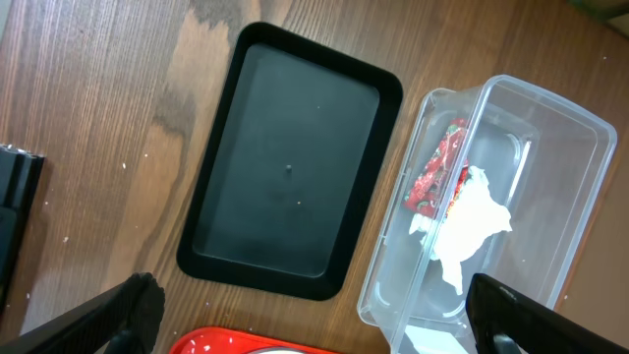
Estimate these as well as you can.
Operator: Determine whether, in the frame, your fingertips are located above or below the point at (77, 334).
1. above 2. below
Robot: 1
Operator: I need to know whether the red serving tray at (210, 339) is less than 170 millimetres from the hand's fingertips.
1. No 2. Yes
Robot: 1
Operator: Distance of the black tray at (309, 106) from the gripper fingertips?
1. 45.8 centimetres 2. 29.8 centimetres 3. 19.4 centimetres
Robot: 2
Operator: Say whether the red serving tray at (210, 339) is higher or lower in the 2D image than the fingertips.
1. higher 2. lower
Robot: 2
